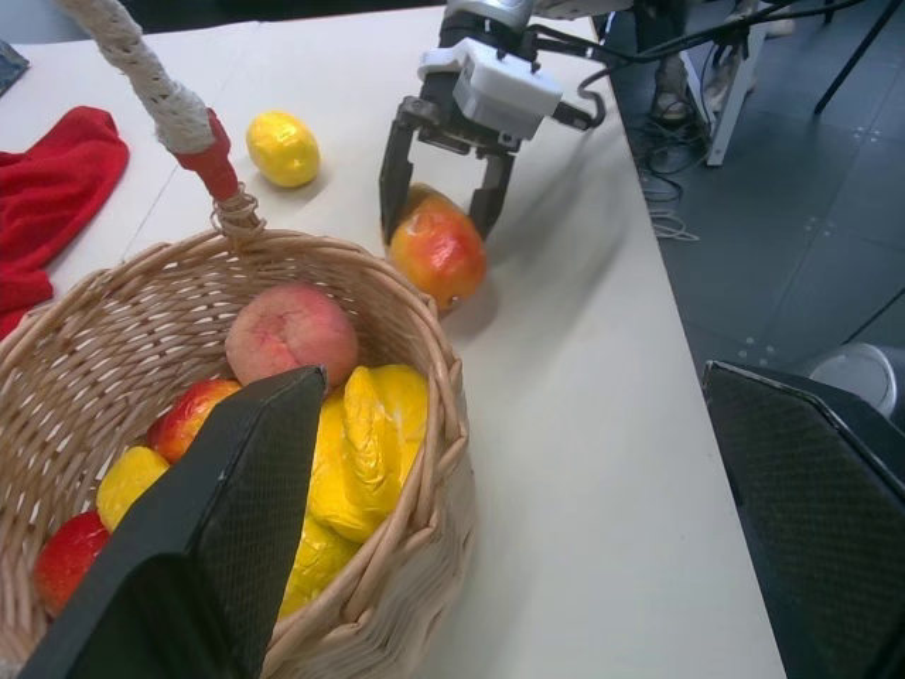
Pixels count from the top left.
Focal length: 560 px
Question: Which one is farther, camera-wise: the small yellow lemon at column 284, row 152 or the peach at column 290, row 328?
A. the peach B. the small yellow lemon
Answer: B.

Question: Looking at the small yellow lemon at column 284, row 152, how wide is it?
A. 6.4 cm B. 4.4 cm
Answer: A.

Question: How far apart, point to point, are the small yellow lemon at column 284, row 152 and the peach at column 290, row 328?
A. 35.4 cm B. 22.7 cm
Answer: B.

